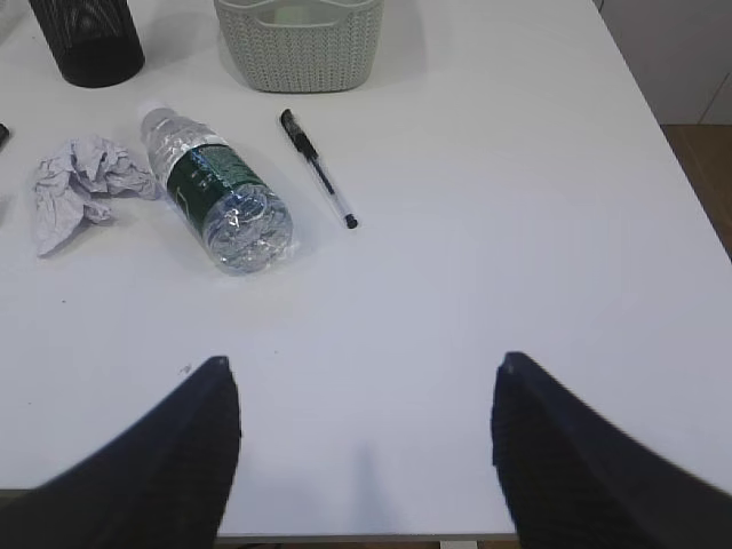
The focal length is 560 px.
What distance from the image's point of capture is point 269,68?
51.2cm

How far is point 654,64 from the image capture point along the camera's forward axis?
151.5 cm

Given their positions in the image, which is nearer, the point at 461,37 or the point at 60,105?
the point at 60,105

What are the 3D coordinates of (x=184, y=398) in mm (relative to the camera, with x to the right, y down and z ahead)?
(-31, 25, 96)

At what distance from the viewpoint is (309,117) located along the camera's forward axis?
1.714 ft

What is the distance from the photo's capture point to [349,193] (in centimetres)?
46.1

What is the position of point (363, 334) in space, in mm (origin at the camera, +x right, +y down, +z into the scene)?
(-3, 55, 379)

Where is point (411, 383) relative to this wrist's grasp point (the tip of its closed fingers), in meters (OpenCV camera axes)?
(0.029, 0.058, 0.236)

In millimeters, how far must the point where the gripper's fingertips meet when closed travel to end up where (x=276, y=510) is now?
227

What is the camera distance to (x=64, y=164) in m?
0.427

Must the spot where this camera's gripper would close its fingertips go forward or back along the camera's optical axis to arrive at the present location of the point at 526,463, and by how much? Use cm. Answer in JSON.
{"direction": "back", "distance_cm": 2.1}

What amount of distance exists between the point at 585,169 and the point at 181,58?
0.407 m

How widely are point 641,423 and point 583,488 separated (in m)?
0.308

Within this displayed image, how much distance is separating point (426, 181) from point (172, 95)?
26.1cm

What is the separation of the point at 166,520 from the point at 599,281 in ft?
1.256

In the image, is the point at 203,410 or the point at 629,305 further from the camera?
the point at 629,305

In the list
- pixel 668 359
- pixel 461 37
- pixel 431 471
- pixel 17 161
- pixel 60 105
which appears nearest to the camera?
pixel 431 471

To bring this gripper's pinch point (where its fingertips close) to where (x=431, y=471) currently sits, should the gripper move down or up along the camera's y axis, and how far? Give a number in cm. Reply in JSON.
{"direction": "down", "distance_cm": 10.0}

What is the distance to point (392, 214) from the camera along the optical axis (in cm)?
44.7

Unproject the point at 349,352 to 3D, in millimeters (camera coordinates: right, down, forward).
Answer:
(-12, 66, 370)

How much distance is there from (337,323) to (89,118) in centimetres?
31.7

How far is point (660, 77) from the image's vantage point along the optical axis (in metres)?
1.549

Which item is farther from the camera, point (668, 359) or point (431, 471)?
point (668, 359)

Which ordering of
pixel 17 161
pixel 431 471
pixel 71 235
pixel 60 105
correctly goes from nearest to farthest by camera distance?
pixel 431 471, pixel 71 235, pixel 17 161, pixel 60 105

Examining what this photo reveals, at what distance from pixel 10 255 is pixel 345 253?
0.245 meters

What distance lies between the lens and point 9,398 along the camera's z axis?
0.348 meters

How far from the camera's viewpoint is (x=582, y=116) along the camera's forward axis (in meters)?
0.526
